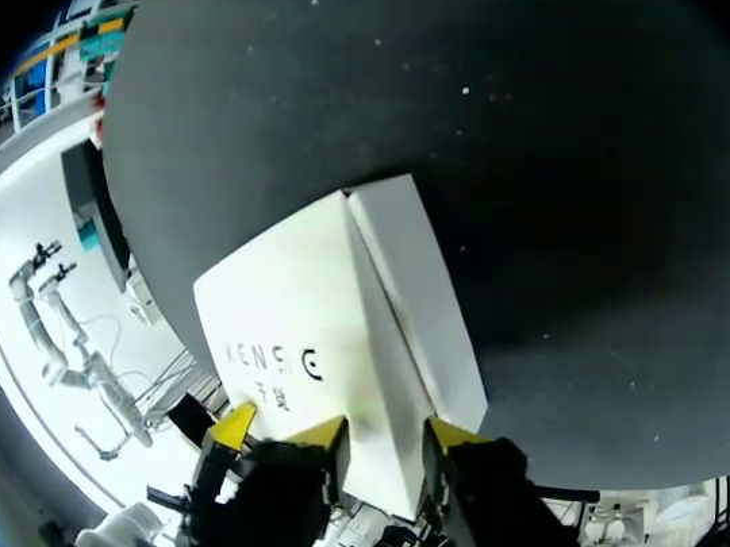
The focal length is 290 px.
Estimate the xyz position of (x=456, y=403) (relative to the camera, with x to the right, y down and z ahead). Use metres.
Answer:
(0.043, 0.060, 0.118)

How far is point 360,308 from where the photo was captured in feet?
0.316

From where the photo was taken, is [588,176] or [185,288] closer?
[588,176]

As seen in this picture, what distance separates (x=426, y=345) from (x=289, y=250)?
0.224 ft

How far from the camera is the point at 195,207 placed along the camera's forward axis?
0.231 meters

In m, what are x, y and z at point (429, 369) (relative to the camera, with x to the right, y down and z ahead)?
(0.026, 0.038, 0.106)

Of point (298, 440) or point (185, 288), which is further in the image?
point (185, 288)

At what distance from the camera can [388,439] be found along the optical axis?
9.8 cm

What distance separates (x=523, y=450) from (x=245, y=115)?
0.295 metres

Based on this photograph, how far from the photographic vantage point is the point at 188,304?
38.8cm

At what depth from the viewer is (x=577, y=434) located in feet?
0.392

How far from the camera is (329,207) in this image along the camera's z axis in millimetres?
100

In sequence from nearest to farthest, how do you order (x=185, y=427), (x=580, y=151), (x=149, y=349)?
(x=580, y=151), (x=185, y=427), (x=149, y=349)

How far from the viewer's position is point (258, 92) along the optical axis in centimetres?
13.3

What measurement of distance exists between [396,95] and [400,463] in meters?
0.153

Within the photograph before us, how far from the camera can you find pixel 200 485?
0.434 ft

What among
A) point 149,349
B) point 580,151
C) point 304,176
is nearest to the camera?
point 580,151

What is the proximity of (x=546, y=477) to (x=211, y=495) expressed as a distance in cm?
26.7

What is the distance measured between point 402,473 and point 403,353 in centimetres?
5.5

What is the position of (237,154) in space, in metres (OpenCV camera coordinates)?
(-0.086, -0.082, 0.166)

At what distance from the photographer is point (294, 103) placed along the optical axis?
0.126m

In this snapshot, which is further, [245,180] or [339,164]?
[245,180]

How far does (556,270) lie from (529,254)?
0.014m
